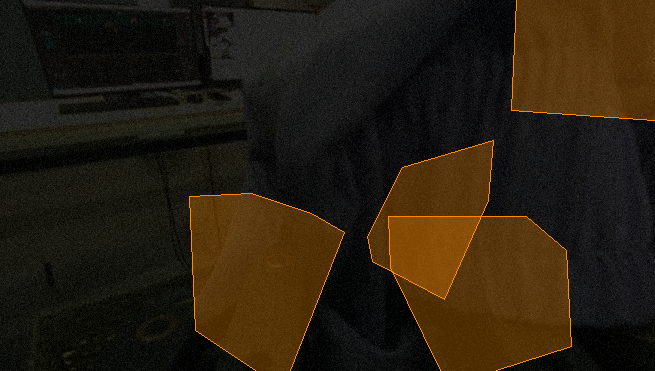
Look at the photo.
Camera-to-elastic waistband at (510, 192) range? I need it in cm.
5.6cm
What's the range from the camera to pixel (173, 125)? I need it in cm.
127.0cm
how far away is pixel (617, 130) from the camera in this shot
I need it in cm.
5.4cm
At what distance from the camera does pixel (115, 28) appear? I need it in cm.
136.0cm
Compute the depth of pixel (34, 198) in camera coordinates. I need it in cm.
112.7cm
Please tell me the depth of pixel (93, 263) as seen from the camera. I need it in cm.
161.5cm
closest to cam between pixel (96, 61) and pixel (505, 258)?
pixel (505, 258)
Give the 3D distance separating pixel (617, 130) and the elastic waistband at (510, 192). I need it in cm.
1.9cm
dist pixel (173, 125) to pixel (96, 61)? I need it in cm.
46.5cm
